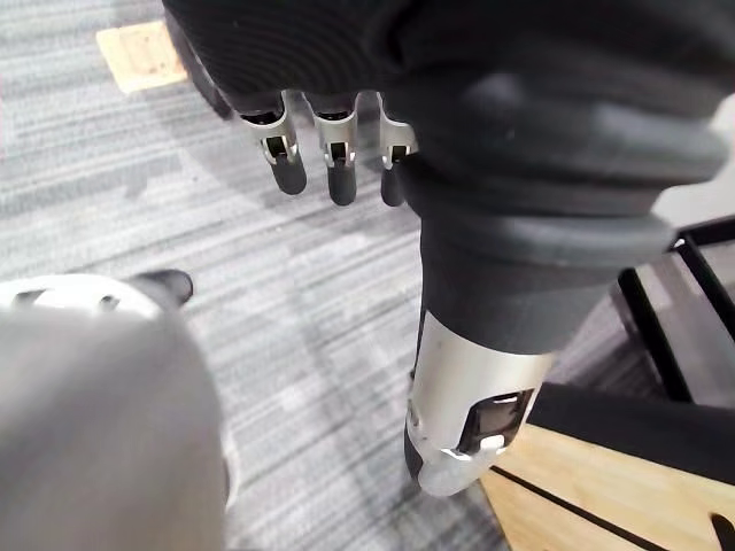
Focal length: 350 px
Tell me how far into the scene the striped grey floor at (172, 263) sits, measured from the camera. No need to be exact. 606 mm from the camera.
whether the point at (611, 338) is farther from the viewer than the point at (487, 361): Yes.
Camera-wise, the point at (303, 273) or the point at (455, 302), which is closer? Should be the point at (455, 302).
